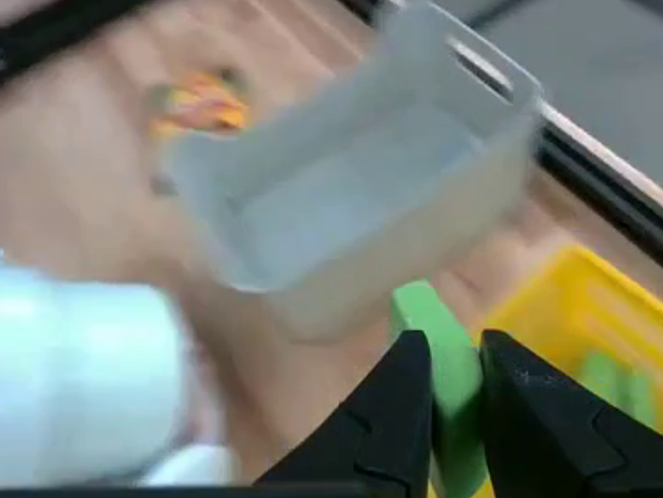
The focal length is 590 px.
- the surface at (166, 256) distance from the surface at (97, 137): 6.1 inches
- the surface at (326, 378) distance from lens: 13.3 inches
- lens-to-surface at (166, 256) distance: 16.7 inches
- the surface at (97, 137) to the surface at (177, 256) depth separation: 3.8 inches
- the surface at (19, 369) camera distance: 9.0 inches
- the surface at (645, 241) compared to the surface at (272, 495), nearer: The surface at (272, 495)
